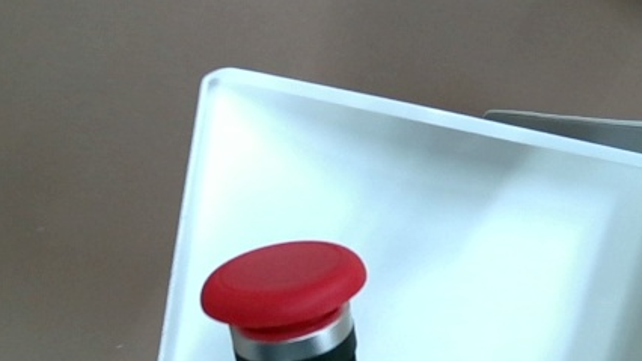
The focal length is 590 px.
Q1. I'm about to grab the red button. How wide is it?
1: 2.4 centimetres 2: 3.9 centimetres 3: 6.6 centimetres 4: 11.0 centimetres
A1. 2

